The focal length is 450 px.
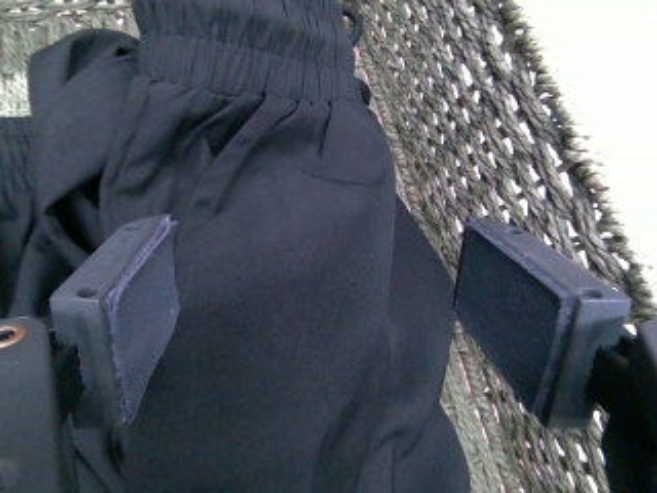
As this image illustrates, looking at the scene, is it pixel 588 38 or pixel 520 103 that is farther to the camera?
pixel 588 38

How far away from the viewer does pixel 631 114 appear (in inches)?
12.09

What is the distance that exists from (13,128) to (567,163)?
0.788 ft

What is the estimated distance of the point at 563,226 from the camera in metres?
0.162

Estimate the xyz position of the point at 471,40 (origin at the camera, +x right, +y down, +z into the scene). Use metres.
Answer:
(0.059, -0.087, 0.192)

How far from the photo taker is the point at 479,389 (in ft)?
0.748

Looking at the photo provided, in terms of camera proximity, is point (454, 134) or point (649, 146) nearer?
point (454, 134)

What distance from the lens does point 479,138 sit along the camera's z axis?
0.199m

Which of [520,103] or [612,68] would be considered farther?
[612,68]

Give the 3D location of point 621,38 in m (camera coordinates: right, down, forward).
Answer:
(0.201, -0.144, 0.325)

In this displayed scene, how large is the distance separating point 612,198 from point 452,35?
103 mm

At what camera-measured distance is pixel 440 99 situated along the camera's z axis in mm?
222

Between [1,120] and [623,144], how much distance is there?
0.359 metres

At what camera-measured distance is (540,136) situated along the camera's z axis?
16.4cm

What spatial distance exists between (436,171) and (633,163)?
147 mm

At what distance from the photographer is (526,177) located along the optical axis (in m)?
0.175

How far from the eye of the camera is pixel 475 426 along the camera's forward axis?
226mm
